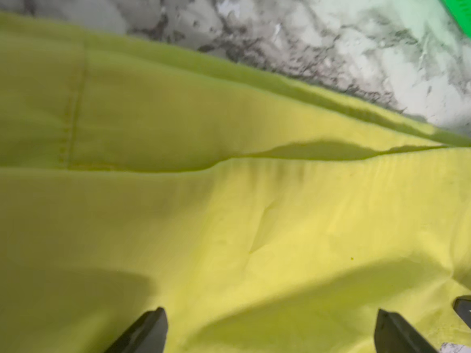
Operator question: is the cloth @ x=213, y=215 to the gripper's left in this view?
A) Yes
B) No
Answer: A
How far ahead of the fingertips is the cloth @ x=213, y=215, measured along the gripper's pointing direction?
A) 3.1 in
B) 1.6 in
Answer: B
